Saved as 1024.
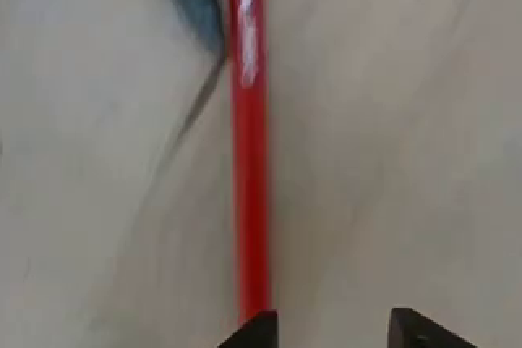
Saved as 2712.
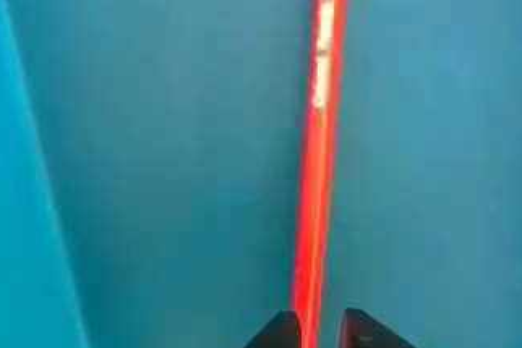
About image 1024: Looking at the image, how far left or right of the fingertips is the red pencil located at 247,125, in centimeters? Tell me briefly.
Approximately 1.6 centimeters left.
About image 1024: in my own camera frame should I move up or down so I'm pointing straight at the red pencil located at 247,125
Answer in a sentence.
That's a move up.
